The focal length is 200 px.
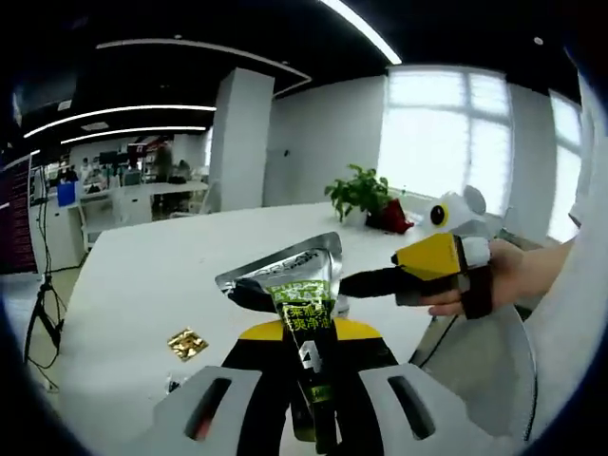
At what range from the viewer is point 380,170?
2.506m

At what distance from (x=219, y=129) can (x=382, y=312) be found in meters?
3.169

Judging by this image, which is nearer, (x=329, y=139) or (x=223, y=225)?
(x=223, y=225)

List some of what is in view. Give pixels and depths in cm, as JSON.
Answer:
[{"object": "green-labelled tube", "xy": [302, 304], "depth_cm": 11.0}, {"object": "white table", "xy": [142, 285], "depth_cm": 39.8}]

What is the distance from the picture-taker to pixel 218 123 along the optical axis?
2.629 metres

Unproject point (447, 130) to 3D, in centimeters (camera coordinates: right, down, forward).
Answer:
(167.2, -116.7, 178.6)

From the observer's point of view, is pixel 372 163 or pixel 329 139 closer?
pixel 372 163

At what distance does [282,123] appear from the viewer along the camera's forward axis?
11.619 feet

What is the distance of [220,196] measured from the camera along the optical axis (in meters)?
2.768

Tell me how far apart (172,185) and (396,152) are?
10.090 ft

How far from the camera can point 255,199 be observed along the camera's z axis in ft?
10.551

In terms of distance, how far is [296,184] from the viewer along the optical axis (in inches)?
137.71

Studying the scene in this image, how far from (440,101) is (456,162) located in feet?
2.712

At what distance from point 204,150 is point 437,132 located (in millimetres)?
5307

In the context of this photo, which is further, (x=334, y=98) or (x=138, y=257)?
(x=334, y=98)

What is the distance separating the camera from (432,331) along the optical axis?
0.362 m

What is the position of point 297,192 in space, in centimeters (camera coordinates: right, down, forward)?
(-19.2, -62.0, 349.8)

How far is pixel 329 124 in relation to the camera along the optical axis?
9.462ft
